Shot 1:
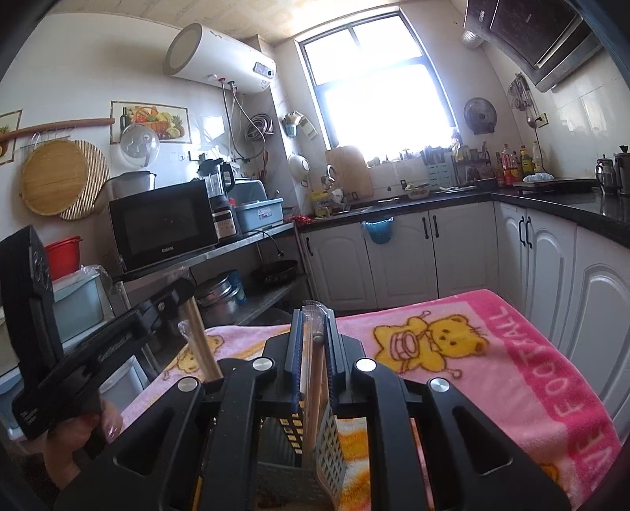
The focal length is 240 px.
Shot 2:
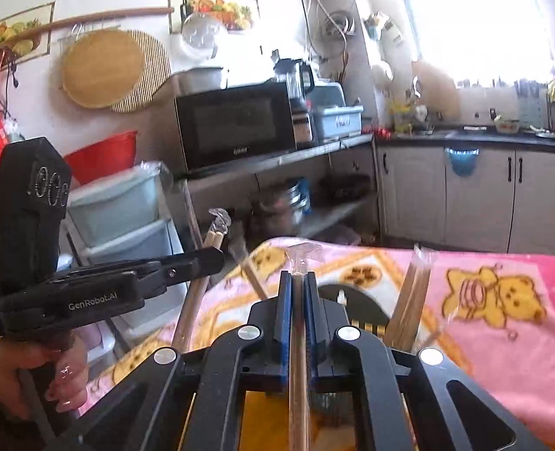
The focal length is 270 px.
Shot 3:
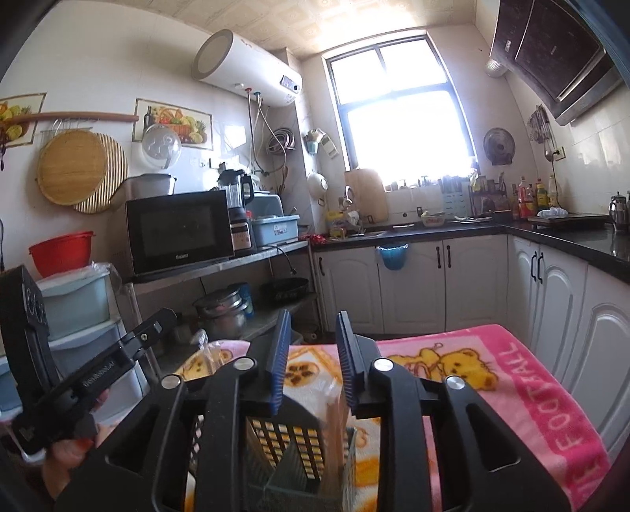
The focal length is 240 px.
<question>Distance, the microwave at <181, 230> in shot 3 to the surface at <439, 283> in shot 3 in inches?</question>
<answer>Approximately 52.8 inches.</answer>
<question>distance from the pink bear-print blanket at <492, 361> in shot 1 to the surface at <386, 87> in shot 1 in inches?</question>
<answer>Around 86.5 inches.</answer>
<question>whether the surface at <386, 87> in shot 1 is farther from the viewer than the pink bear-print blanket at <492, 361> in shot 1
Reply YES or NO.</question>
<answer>YES</answer>
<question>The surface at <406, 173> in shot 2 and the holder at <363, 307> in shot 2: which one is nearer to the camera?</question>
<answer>Going with the holder at <363, 307> in shot 2.</answer>
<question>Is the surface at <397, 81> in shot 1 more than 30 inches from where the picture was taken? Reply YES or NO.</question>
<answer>YES</answer>
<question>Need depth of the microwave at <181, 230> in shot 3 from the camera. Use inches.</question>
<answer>The microwave at <181, 230> in shot 3 sits about 30.0 inches away.</answer>
